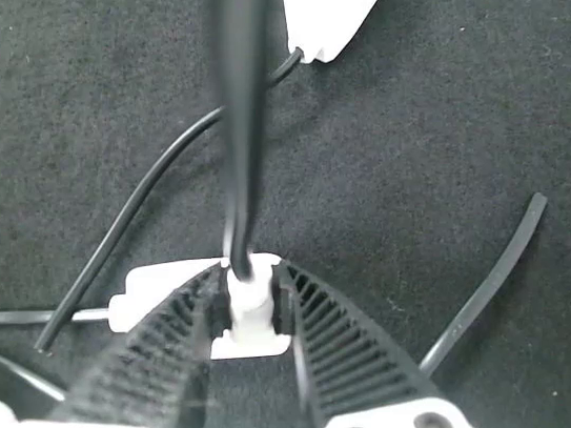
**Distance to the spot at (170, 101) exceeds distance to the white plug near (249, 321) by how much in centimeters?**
4.6cm

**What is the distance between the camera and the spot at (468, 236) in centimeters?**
15.8cm

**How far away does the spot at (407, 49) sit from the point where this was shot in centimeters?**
16.8cm

